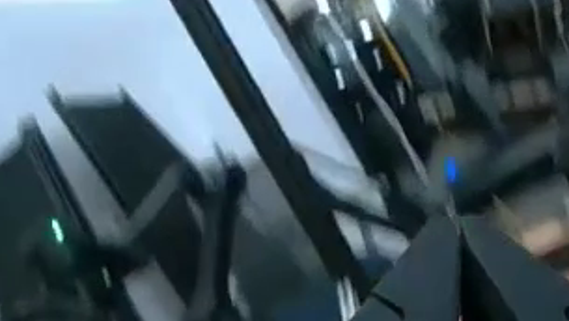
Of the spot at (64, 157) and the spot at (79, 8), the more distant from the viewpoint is the spot at (79, 8).
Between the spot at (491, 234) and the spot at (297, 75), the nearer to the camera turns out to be the spot at (491, 234).
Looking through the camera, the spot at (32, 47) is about 3.43 m away.
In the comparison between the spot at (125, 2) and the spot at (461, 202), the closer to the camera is the spot at (461, 202).
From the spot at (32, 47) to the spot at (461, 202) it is 2.87 m.
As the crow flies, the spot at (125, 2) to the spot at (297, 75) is 1.15 m.
